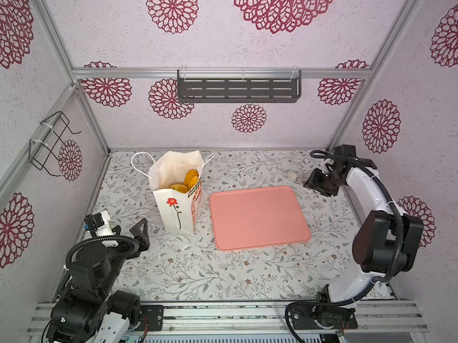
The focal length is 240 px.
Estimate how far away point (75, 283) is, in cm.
46.4
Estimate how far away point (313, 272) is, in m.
0.85
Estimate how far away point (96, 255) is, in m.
0.47
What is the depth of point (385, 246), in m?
0.48
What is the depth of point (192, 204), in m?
0.81
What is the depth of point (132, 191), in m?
1.07
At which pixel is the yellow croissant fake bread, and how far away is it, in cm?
(191, 173), 95.3 cm
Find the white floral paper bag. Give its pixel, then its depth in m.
(178, 211), 0.836 m
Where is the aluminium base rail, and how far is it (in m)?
(267, 318), 0.772 m
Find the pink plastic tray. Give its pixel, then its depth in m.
(250, 213), 0.996 m
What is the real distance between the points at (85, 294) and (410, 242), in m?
0.66
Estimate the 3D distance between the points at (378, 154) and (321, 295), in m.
0.62
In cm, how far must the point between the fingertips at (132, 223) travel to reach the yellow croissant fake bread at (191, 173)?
34.4
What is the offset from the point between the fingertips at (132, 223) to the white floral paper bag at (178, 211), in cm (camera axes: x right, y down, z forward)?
11.1, -1.0, 16.1
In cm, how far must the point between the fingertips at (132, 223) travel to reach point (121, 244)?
10.6
